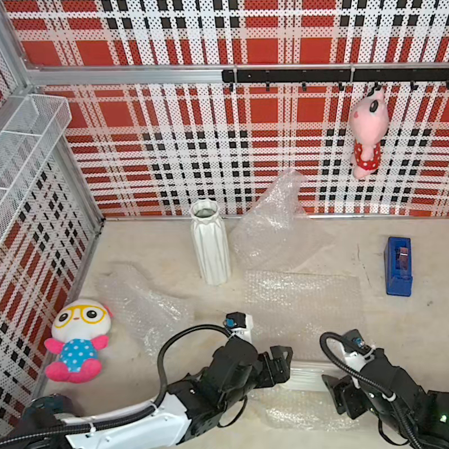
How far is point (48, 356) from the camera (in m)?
1.007
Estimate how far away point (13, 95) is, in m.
0.887
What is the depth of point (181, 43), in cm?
87.8
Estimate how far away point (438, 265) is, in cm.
111.8
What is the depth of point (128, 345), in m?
0.953
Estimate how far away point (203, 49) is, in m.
0.891
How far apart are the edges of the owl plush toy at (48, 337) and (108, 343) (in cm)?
14.0
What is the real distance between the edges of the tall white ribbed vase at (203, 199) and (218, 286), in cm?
23.9
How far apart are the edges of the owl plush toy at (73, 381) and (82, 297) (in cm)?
19.2
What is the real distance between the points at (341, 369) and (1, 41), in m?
0.919
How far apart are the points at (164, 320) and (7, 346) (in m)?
0.324
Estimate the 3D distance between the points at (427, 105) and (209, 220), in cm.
59.8
